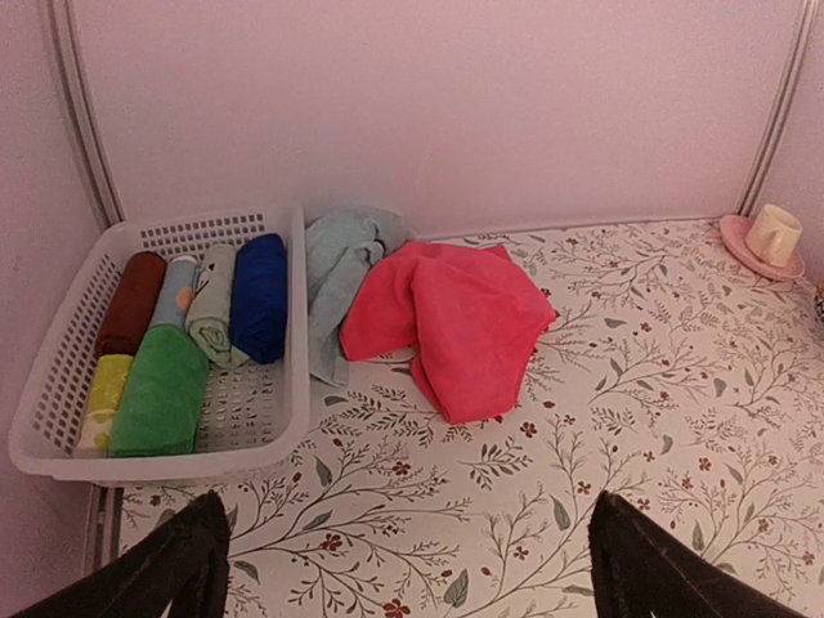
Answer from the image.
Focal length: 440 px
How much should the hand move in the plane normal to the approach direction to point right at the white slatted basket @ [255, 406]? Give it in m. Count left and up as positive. (0.151, -0.179)
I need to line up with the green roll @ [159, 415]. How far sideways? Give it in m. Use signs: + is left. 0.212
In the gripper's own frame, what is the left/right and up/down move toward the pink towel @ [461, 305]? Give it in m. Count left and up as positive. (-0.053, -0.111)
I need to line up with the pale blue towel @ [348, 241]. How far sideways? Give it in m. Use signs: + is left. 0.070
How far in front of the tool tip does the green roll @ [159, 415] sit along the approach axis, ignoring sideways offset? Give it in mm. 187
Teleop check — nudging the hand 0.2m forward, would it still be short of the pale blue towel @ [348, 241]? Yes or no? yes
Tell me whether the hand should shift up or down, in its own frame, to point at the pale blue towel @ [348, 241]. down
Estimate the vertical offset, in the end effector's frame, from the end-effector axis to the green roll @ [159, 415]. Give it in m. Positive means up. -0.137
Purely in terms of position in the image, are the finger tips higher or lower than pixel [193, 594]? higher
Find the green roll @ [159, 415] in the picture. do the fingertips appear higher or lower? lower
